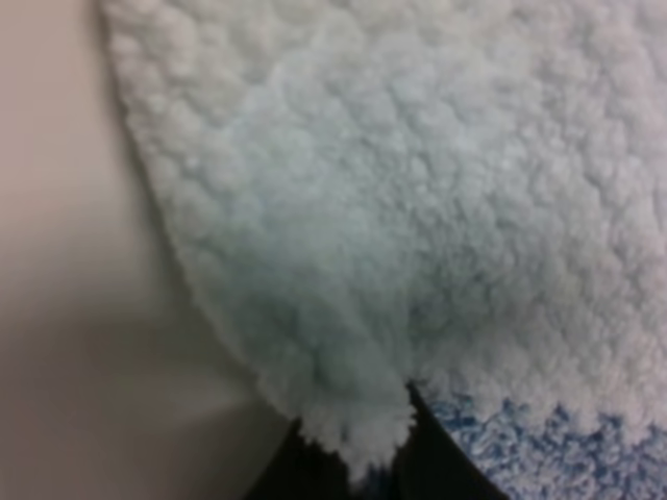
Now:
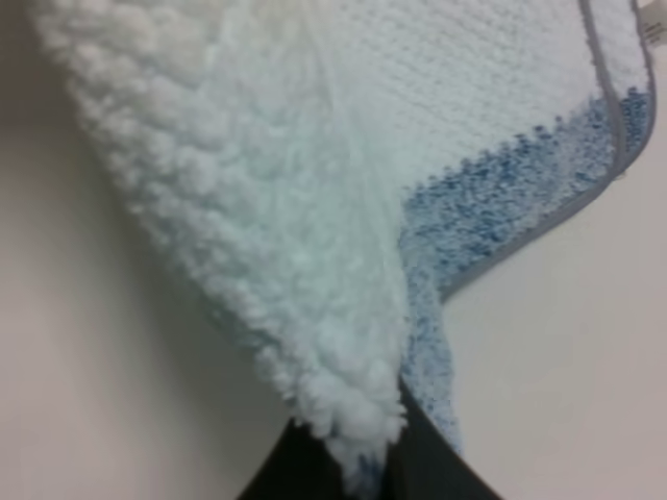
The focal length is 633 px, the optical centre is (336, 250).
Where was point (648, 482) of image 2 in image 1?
out of view
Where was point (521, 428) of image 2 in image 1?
out of view
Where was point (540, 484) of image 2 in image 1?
out of view
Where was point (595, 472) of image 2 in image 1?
out of view
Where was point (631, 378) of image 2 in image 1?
out of view
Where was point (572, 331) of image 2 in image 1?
out of view
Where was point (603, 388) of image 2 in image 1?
out of view
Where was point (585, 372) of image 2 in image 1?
out of view
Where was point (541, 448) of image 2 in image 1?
out of view
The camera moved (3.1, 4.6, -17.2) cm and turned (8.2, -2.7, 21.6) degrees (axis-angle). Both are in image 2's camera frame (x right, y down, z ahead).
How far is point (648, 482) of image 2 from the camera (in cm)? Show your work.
Same point in image 1: out of view, so can't triangulate
Depth ≈ 35.3 cm
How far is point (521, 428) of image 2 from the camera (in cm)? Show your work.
Same point in image 1: out of view, so can't triangulate
Depth ≈ 32.7 cm
